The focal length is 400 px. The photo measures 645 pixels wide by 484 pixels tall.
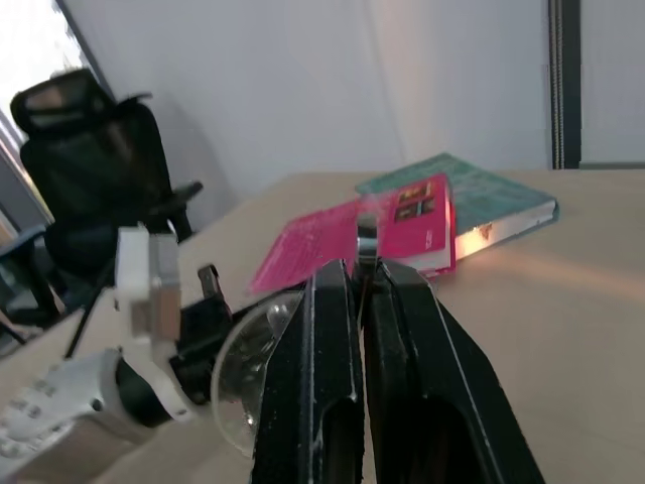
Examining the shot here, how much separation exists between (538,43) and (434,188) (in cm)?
43.5

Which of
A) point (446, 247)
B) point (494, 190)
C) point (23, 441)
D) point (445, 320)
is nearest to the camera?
point (445, 320)

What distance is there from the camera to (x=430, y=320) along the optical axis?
0.223 ft

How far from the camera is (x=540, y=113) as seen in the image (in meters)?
0.721

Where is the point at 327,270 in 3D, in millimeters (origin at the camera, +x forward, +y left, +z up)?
(84, -2, -6)

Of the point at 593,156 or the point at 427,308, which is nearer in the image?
the point at 427,308

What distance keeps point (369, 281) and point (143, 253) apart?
0.514ft

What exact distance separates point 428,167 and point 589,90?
1.003ft

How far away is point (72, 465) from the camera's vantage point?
22.8 centimetres

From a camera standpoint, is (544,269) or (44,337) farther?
(44,337)

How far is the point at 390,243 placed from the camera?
406 millimetres

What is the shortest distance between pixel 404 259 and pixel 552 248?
16.0cm

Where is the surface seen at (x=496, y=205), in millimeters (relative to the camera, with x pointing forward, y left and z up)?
(458, -205, 42)

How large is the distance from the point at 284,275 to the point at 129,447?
9.27 inches

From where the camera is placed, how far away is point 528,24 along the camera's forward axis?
67.4cm

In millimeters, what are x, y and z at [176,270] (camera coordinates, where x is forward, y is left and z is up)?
(214, 77, -16)

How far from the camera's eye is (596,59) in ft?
2.038

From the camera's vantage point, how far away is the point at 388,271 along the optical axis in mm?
83

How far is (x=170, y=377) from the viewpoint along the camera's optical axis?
0.229 m

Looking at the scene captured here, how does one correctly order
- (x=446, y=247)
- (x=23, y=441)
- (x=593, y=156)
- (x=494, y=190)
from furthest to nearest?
(x=593, y=156) → (x=494, y=190) → (x=446, y=247) → (x=23, y=441)

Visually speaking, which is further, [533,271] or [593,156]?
[593,156]

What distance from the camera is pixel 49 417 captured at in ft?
0.727

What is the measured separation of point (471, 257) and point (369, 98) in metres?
0.572
